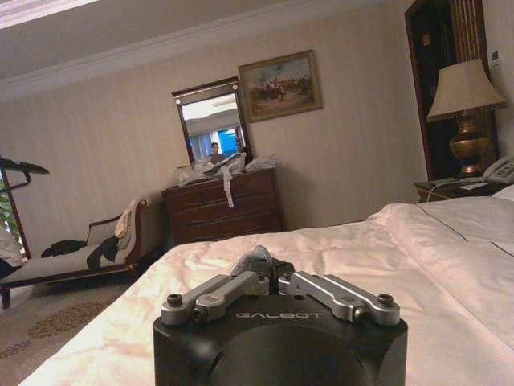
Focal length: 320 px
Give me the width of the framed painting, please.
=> I'd estimate 0.81 m.
